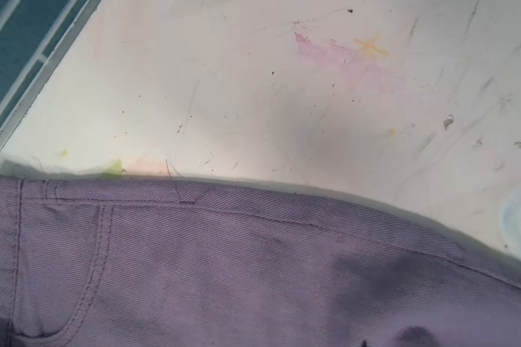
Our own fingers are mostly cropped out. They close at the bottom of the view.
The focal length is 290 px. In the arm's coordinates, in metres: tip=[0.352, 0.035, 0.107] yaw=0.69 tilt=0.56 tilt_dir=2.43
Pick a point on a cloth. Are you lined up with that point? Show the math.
Cloth: pixel (228, 292)
Going straight down, the gripper lands at: (246, 278)
Offset right in the image ~ -0.012 m
Offset up in the image ~ -0.008 m
Image right, in the arm's axes = (cos(yaw), sin(yaw)) = (cos(0.69), sin(0.69)) = (0.771, 0.637)
Image up, in the arm's axes = (-sin(yaw), cos(yaw)) = (-0.637, 0.771)
Move = offset right * image right + offset up * image up = -0.012 * (0.771, 0.637) + (-0.008) * (-0.637, 0.771) = (-0.004, -0.014) m
Target = tip + move = (0.352, 0.035) + (-0.004, -0.014) = (0.348, 0.021) m
Distance to move = sqrt((-0.004)**2 + (-0.014)**2) = 0.015 m
Lined up (within 0.02 m)? 0.015 < 0.02, so yes
